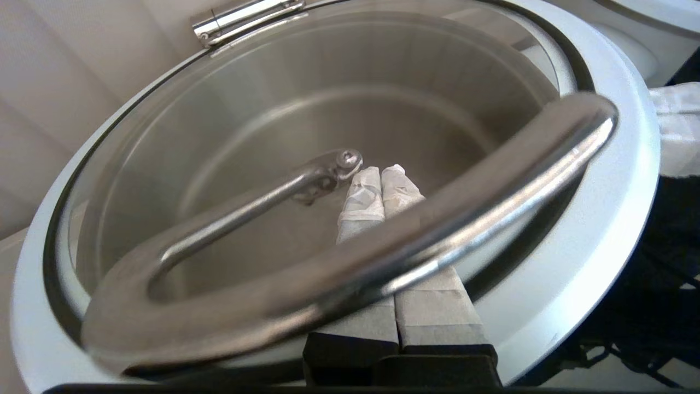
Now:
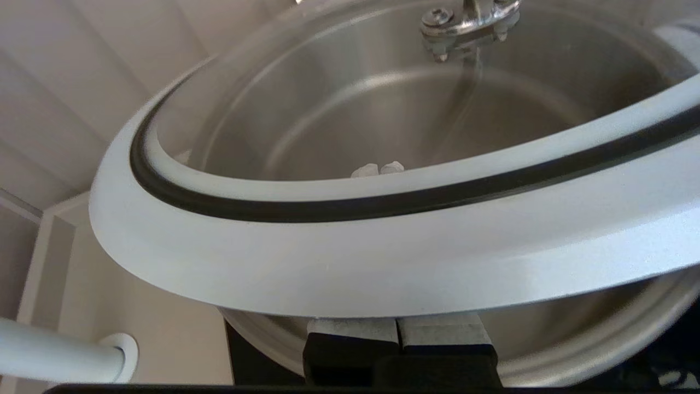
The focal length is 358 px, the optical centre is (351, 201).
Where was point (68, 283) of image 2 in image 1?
out of view
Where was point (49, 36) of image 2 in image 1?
out of view
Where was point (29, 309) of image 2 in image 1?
out of view
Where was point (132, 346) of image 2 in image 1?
out of view
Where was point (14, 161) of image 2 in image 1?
out of view
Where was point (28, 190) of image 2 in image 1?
out of view
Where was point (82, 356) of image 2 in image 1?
out of view
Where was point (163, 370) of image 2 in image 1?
out of view
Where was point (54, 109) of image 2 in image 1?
out of view
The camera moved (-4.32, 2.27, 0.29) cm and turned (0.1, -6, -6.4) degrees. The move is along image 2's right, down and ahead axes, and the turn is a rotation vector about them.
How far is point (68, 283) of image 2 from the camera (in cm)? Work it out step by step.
Same point in image 1: out of view, so can't triangulate
Estimated depth ≈ 37.1 cm
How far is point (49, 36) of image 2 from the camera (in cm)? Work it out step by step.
Same point in image 1: out of view, so can't triangulate
Estimated depth ≈ 32.0 cm
